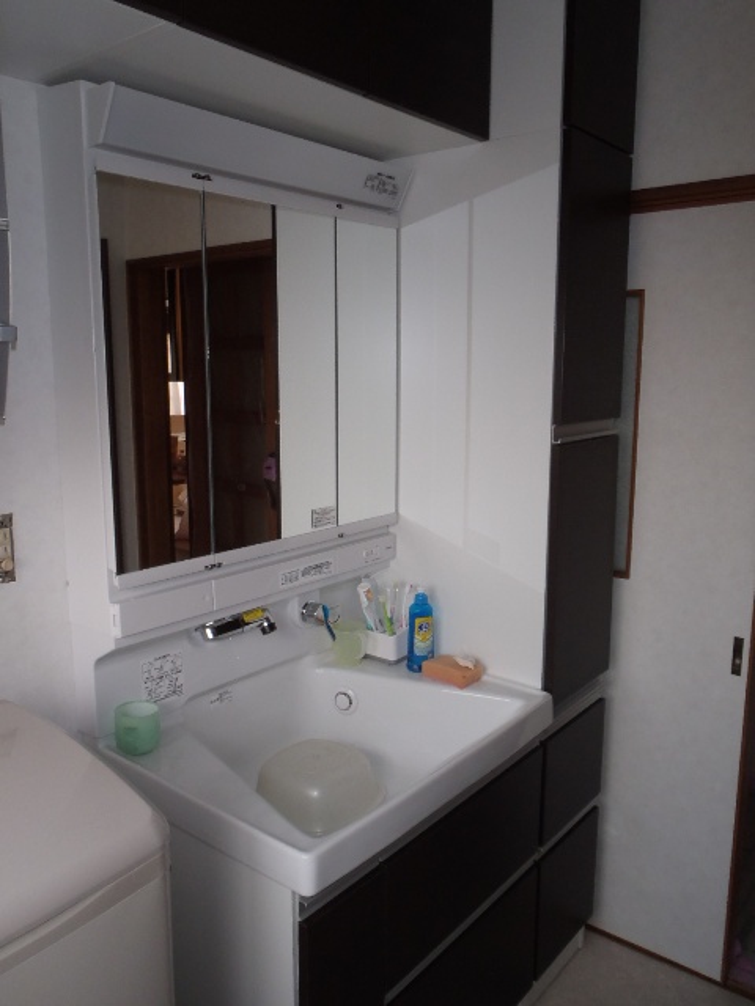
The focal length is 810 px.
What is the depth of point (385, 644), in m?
1.927
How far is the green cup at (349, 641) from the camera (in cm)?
192.0
